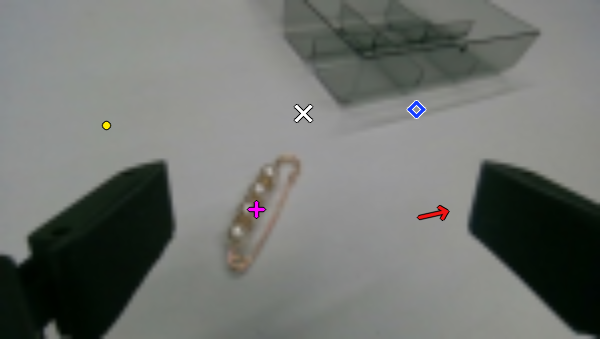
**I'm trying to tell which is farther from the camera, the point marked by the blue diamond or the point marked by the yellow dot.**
point marked by the blue diamond

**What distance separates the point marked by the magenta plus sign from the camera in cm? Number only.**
15.6

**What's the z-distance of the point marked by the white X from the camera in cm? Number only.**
22.0

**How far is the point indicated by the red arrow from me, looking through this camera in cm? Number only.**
18.0

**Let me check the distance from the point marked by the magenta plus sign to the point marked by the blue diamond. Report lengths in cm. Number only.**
15.8

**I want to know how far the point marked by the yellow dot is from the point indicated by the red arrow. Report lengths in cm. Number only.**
21.2

